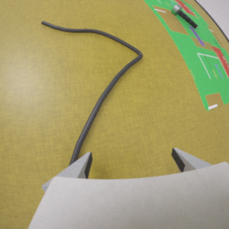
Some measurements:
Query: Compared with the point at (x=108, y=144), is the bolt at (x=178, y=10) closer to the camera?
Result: no
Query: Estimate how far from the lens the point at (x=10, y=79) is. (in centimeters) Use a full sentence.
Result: Relative to the camera, the point at (x=10, y=79) sits at a depth of 10.6cm.
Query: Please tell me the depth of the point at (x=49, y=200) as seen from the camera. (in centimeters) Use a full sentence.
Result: The point at (x=49, y=200) appears at a camera distance of 2.8cm.
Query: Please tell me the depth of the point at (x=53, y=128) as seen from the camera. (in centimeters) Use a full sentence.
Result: The depth of the point at (x=53, y=128) is 10.7cm.
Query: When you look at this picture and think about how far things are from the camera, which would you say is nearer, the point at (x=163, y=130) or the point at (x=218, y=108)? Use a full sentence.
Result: Of the two, the point at (x=163, y=130) and the point at (x=218, y=108), the one nearest the camera is the point at (x=163, y=130).
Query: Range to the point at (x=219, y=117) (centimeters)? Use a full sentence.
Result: The estimated depth of the point at (x=219, y=117) from the camera is 16.6cm.
